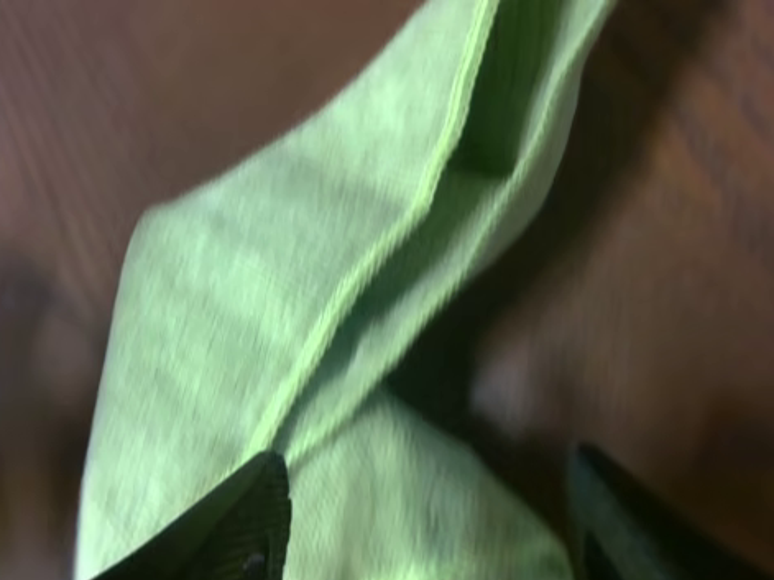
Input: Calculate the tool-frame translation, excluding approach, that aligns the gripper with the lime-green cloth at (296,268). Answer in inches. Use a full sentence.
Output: To center the lime-green cloth at (296,268) on the tool axis, the gripper moves 1.2 inches left and 0.8 inches up.
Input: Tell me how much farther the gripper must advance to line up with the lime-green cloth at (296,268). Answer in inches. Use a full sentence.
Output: In the gripper's forward direction, the gap from the tips to the lime-green cloth at (296,268) measures 2.1 inches.
